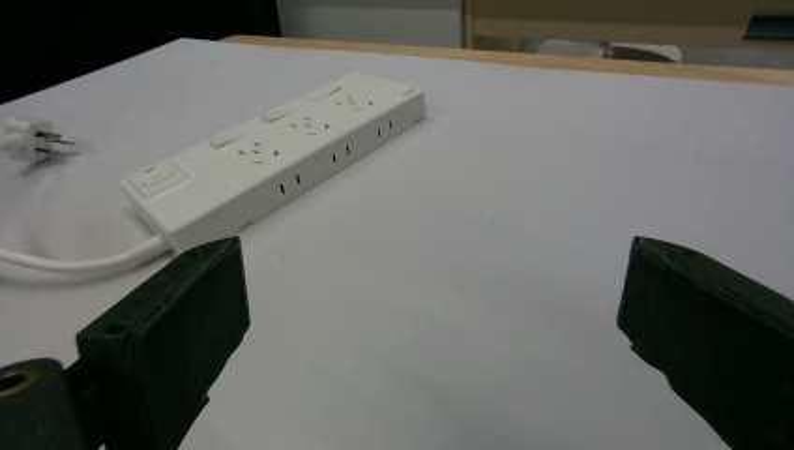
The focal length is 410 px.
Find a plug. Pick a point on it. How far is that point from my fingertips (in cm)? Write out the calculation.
Where the fingertips would meet: at (428, 248), depth ~ 11.2 cm
Plug: at (29, 141), depth ~ 33.3 cm
Ahead = object depth - fingertip depth = 33.3 - 11.2 = 22.1 cm
Right of the fingertips ~ -31.1 cm
Down from the fingertips ~ -7.5 cm
Total distance = sqrt(ahead**2 + right**2 + down**2) = sqrt(22.1**2 + (-31.1)**2 + (-7.5)**2) = 38.9 cm
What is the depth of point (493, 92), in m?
0.36
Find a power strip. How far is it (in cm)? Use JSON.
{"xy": [214, 190], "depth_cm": 24.2}
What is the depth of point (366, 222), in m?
0.24
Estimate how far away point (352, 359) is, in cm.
17.1
